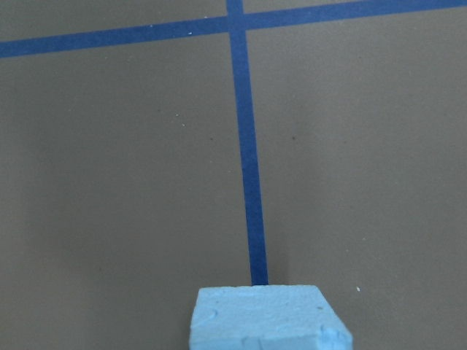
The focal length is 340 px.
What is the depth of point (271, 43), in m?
0.203
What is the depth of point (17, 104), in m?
0.209
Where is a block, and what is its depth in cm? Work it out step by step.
Location: (257, 317)
Opposite edges: (192, 317), (338, 317)
Span in pixels = 338 - 192 = 146 px
Actual span ≈ 5.6 cm
Depth = focal length × actual span / span in pixels = 340 × 5.6 / 146 = 13.0 cm
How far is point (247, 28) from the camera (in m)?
0.204
